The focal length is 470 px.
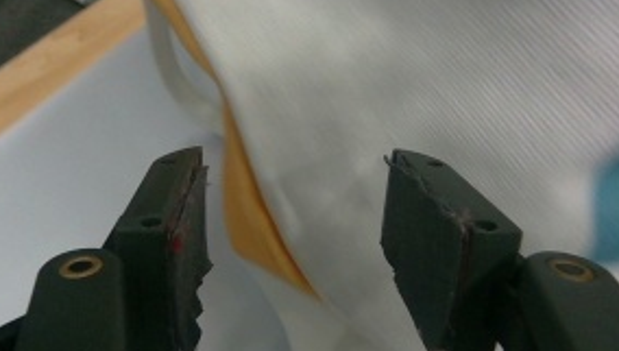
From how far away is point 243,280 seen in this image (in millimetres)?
234

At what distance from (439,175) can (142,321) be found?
0.203 ft

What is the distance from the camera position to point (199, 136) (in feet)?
0.936

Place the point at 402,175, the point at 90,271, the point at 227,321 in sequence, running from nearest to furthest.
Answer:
the point at 90,271, the point at 402,175, the point at 227,321

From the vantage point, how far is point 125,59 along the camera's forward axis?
0.322 meters

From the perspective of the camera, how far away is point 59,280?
2.49 inches

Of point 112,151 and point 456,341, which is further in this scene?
point 112,151

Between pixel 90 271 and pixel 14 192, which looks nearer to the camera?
pixel 90 271

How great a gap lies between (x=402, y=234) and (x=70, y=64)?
32.9cm

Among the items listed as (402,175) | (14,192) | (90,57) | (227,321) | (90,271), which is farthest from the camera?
(90,57)

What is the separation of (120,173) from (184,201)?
202 millimetres

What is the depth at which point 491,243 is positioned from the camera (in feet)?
0.254

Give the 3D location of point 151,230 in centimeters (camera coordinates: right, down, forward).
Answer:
(-2.5, 0.8, 7.1)

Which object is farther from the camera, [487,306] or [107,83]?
[107,83]

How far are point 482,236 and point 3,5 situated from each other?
1.657 metres

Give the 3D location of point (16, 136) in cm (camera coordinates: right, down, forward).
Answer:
(-18.5, -2.5, 27.8)

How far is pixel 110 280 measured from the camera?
0.211 feet

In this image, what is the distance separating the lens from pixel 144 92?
0.304 metres

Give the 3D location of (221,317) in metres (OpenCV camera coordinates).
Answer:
(-0.043, 0.068, 0.223)

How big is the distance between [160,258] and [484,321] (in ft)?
0.179

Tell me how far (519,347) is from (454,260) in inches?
0.60

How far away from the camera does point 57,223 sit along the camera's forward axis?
0.804 feet

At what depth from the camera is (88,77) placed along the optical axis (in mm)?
310
